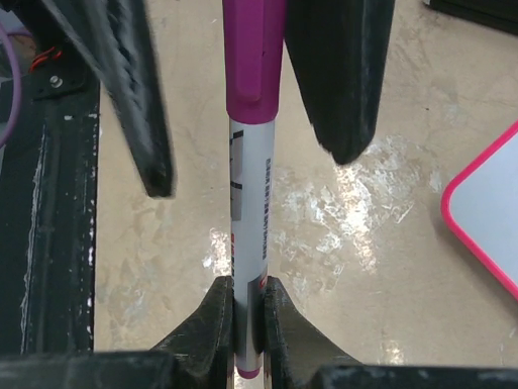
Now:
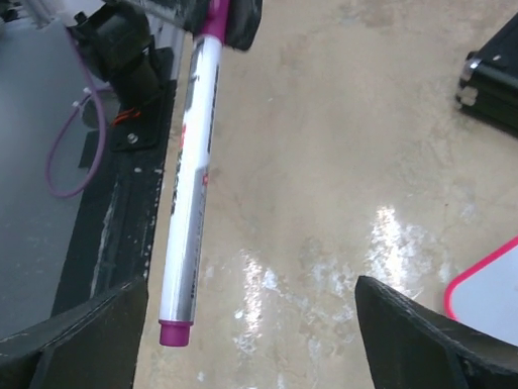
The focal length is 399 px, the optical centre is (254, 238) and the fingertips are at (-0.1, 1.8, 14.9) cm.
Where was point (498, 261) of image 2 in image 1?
[495, 155]
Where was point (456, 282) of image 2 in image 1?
[453, 186]
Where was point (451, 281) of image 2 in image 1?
[446, 187]
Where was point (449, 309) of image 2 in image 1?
[450, 217]
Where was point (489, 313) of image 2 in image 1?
[496, 212]
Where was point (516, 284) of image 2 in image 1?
out of view
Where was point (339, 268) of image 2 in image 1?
[317, 193]
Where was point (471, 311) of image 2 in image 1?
[473, 215]
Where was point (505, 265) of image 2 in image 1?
[504, 157]
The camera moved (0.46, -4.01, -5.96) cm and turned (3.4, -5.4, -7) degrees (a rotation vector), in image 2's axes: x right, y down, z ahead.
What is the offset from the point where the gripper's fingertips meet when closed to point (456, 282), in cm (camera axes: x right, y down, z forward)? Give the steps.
In image 1: (453, 186)
Lens distortion: small
With the camera's turn undone = (453, 186) rotated by (-3.4, 5.4, 7) degrees = (505, 236)
Shift in x = 505 - 456 = 49 px
Pixels from centre = 505 - 254 = 251 px
Depth = (focal length * move right - pixels from centre * move ahead) / shift = (399 * 0.46 - 251 * (-5.96)) / 49 = (183.54 - (-1495.96)) / 49 = 1679.5 / 49 = 34.3 cm
Right of the camera ~ 17.6 cm
Down from the camera ~ 3.8 cm
From the fingertips = (right, down, depth) - fingertips = (17.6, 3.8, 34.3) - (-0.1, 1.8, 14.9) = (17.7, 2.0, 19.4) cm
Between the fingers? no
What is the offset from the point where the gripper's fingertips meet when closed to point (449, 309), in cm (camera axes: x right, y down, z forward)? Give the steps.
In image 1: (450, 217)
Lens distortion: small
With the camera's turn undone = (450, 217) rotated by (-3.4, 5.4, 7) degrees = (499, 268)
Shift in x = 499 - 449 = 50 px
Pixels from centre = 499 - 254 = 245 px
Depth = (focal length * move right - pixels from centre * move ahead) / shift = (399 * 0.46 - 245 * (-5.96)) / 50 = (183.54 - (-1460.2)) / 50 = 1643.74 / 50 = 32.9 cm
Right of the camera ~ 16.2 cm
Down from the camera ~ 5.9 cm
From the fingertips = (right, down, depth) - fingertips = (16.2, 5.9, 32.9) - (-0.1, 1.8, 14.9) = (16.3, 4.1, 18.0) cm
Between the fingers? no
